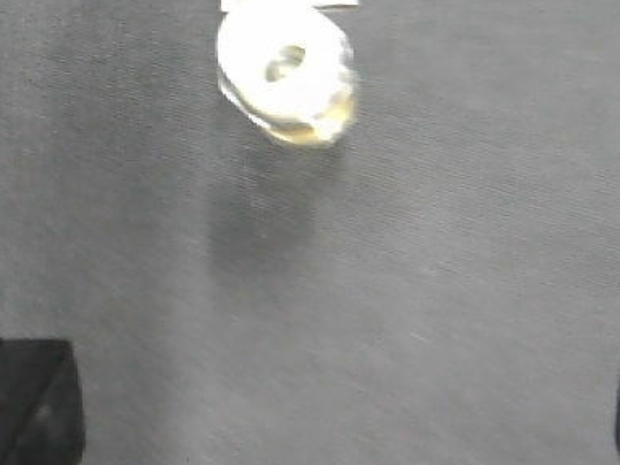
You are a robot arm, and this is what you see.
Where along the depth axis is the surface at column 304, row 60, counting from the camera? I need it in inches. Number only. 9.7
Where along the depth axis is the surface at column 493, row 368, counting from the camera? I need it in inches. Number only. 12.7
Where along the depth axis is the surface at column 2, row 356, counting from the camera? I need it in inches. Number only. 4.4
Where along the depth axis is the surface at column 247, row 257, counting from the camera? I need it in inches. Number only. 13.1
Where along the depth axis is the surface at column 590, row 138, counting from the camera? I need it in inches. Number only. 12.7
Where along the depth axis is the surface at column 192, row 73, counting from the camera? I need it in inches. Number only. 13.3
